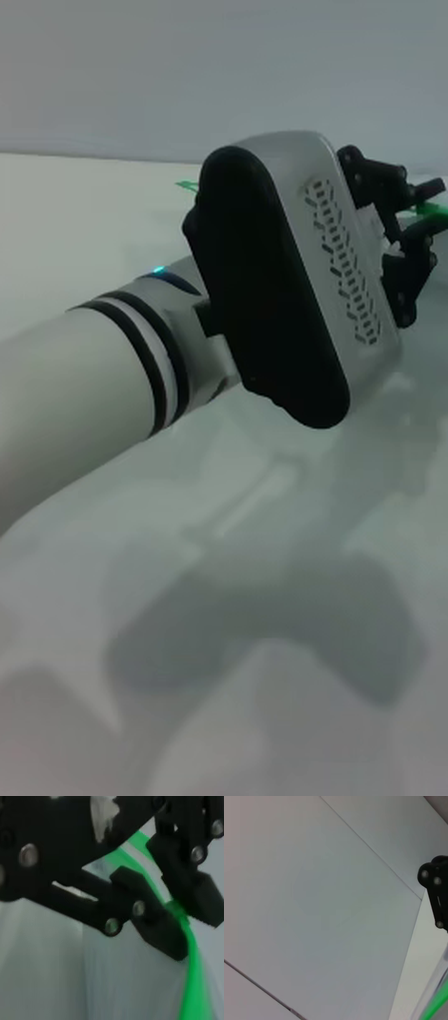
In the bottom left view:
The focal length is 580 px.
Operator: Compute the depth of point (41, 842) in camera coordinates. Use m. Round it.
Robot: 0.14 meters
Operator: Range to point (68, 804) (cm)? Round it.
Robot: 14 centimeters
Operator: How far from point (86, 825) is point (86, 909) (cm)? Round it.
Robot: 3 centimeters
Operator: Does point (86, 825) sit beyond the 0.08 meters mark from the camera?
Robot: Yes
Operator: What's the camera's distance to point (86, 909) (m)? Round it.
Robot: 0.17 meters
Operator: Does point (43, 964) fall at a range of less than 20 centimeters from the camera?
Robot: No
